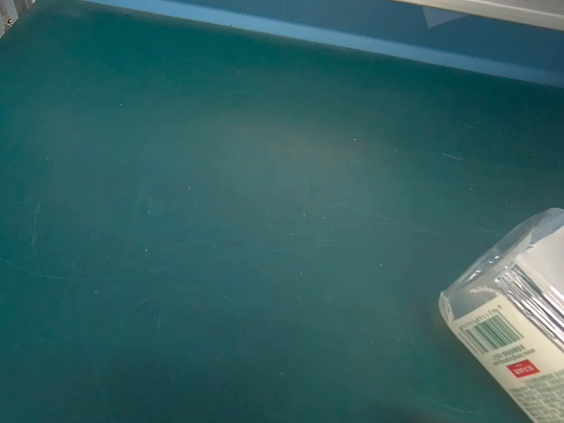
the depth at the point at (x=129, y=212) (metres)? A rough figure will do. Just the number.
0.22

Give me the range from the camera to the point at (x=255, y=26). Use metres. A rough figure will do. Just the number.
0.38

How far does the point at (x=560, y=6) lie from the point of view of this shot (metres)? A rough figure will do. Just the number.
0.33

Given 0.3 m, is the point at (x=380, y=24) nearer the camera than that? Answer yes or no.
no

How do the point at (x=253, y=216) and the point at (x=41, y=79) compare, which is closer to the camera?
point at (x=253, y=216)

How far into the scene is the point at (x=437, y=226), counting from the camera (metres)? A rough figure will do. Just the number.
0.26

Measure the straight-line distance from the point at (x=41, y=79) to the point at (x=560, y=6). Use metres. A rough figure will do. Just the number.
0.41

